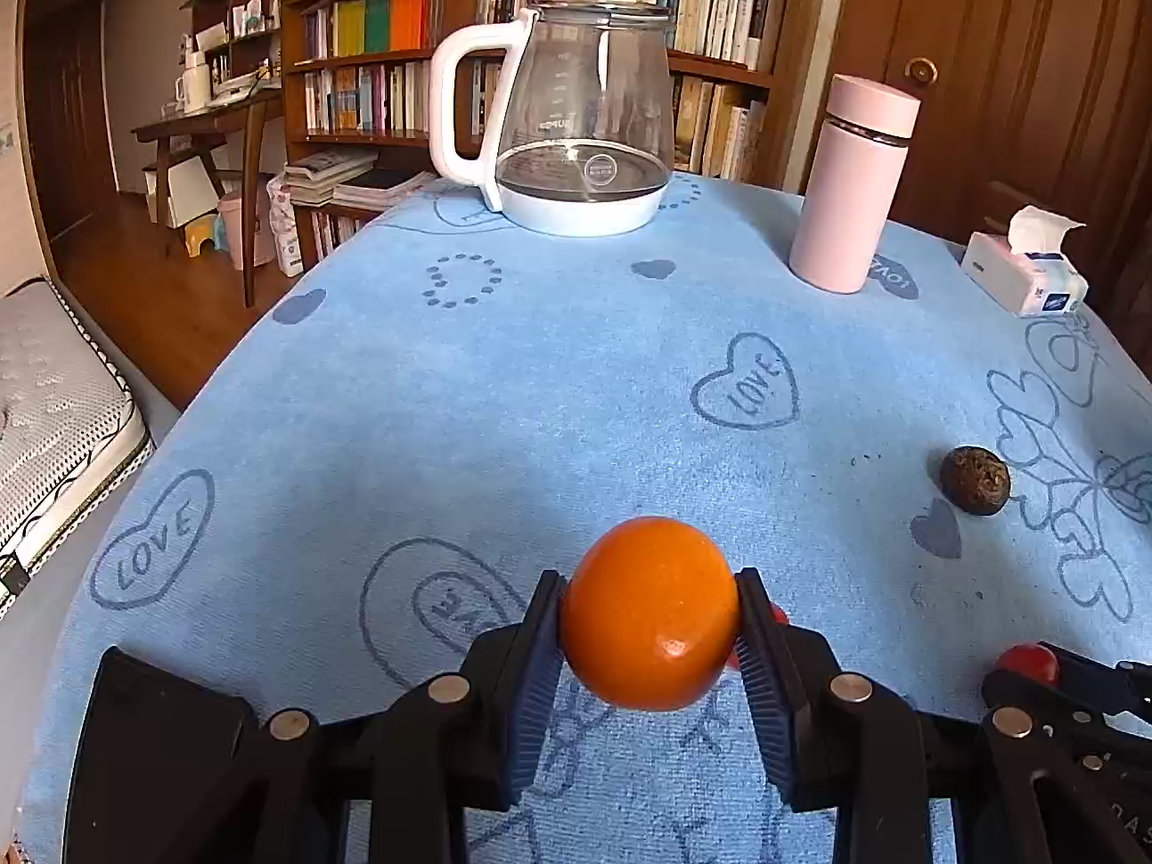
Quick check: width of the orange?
3.6cm
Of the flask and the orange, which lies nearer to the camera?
the orange
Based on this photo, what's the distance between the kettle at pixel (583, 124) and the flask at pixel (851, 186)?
19.7cm
